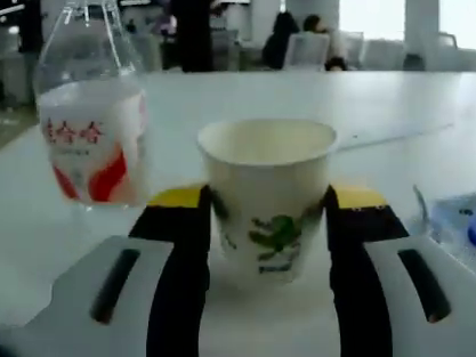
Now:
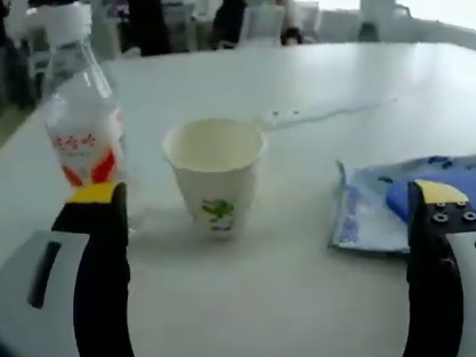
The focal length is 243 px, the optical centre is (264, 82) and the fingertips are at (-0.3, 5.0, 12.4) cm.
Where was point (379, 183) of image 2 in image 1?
[460, 216]
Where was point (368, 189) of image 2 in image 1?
[449, 224]
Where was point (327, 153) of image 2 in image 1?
[386, 180]
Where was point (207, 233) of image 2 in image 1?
[252, 277]
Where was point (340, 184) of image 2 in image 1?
[421, 218]
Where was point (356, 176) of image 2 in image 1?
[437, 208]
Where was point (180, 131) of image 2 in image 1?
[228, 126]
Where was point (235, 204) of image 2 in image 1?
[302, 229]
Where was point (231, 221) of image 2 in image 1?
[293, 256]
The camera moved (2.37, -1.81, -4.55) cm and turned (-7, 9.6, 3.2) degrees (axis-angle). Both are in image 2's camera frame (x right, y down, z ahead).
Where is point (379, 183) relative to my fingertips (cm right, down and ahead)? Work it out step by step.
In image 1: (460, 216)
Lens distortion: too large to triangulate
Estimated depth ≈ 19.9 cm
Right of the camera ≈ 11.0 cm
Down from the camera ≈ 9.6 cm
From the fingertips = (right, down, depth) - fingertips = (11.0, 9.6, 19.9) - (-0.3, 5.0, 12.4) = (11.3, 4.6, 7.5) cm
Would the fingertips close on that exact spot? no
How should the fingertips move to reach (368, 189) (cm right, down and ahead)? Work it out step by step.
In image 1: (449, 224)
Lens distortion: too large to triangulate
Estimated depth ≈ 19.2 cm
Right of the camera ≈ 9.4 cm
Down from the camera ≈ 9.8 cm
From the fingertips = (right, down, depth) - fingertips = (9.4, 9.8, 19.2) - (-0.3, 5.0, 12.4) = (9.7, 4.8, 6.8) cm
Would the fingertips close on that exact spot? no
